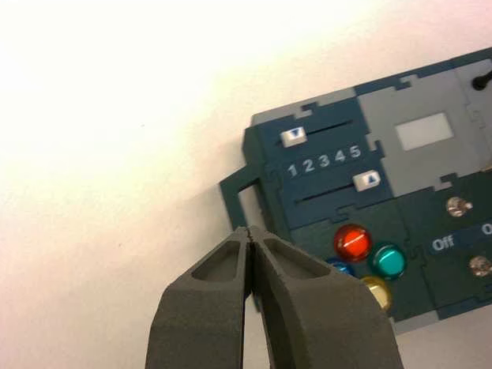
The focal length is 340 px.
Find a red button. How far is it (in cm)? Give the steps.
Pixel: (351, 239)
Endpoints: (334, 242), (371, 242)
Span in the image = 371 - 334 = 37 px
Actual span: about 3.1 cm
Depth = focal length * actual span / span in the image = 340 * 3.1 / 37 = 28.5 cm
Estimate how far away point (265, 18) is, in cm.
42.8
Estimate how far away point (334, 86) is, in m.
0.412
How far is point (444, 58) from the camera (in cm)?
41.8
